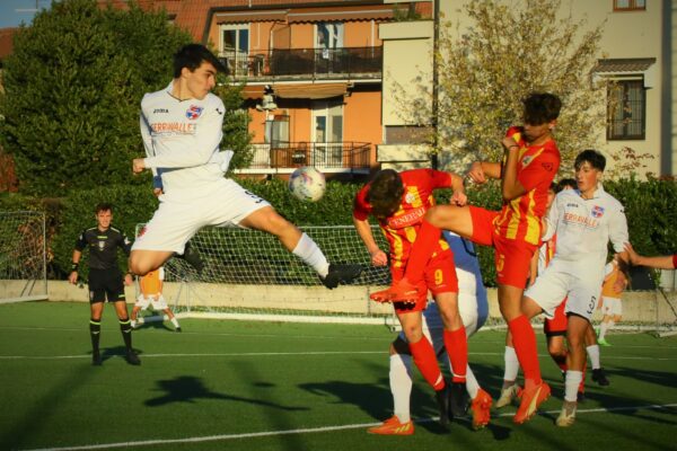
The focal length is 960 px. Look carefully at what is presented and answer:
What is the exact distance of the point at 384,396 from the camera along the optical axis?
10398 mm

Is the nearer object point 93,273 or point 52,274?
point 93,273

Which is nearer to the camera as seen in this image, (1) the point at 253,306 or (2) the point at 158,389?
(2) the point at 158,389

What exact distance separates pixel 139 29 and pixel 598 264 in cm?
3075

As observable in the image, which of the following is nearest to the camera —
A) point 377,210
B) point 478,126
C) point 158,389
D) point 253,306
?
point 377,210

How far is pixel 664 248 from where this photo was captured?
77.3 ft

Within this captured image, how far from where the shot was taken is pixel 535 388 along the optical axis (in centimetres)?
788

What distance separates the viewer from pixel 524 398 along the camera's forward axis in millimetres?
7871

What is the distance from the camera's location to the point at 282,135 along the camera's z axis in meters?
47.2

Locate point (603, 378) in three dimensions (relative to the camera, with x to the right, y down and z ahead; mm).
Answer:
(3215, 1858, 11633)

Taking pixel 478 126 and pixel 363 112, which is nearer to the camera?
pixel 478 126

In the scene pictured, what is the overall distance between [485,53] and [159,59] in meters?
14.1

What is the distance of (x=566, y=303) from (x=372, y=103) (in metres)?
36.6

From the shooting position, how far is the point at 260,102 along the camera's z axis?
4681 centimetres

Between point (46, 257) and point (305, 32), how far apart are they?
21.6 m

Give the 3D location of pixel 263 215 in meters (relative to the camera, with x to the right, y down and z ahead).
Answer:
(-0.69, -0.09, 8.75)

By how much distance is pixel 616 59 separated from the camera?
3134 centimetres

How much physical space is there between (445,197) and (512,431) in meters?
16.8

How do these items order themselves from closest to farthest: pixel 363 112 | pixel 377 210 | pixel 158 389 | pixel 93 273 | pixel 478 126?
pixel 377 210 → pixel 158 389 → pixel 93 273 → pixel 478 126 → pixel 363 112

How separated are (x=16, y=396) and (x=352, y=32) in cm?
3762

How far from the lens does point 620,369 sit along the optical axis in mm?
13492

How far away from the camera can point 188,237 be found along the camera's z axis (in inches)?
348

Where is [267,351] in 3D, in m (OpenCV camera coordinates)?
(-1.16, 2.06, 15.71)
